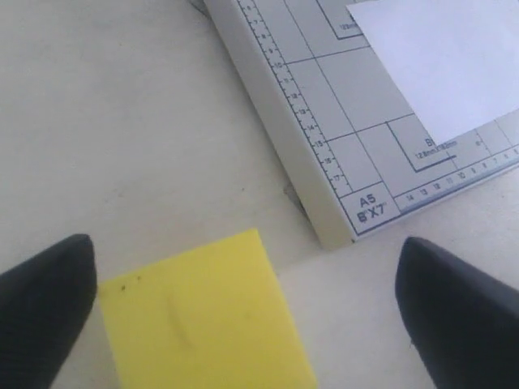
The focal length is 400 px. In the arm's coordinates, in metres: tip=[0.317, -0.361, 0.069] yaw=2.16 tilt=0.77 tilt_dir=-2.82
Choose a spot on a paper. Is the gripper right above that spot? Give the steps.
Paper: pixel (199, 319)
Where the gripper would land: (243, 292)
Offset right in the image ≈ -0.016 m
Offset up in the image ≈ -0.009 m
Image right, in the arm's axes = (cos(yaw), sin(yaw)) = (cos(2.16), sin(2.16)) = (-0.556, 0.831)
Image up, in the arm's axes = (-sin(yaw), cos(yaw)) = (-0.831, -0.556)
Move = offset right × image right + offset up × image up = -0.016 × (-0.556, 0.831) + (-0.009) × (-0.831, -0.556) = (0.016, -0.008) m
Target = tip + move = (0.317, -0.361) + (0.016, -0.008) = (0.333, -0.369) m
Length of the move = √(0.016² + (-0.008)²) = 0.018 m
Lined up (within 0.02 m)? 0.018 < 0.02, so yes
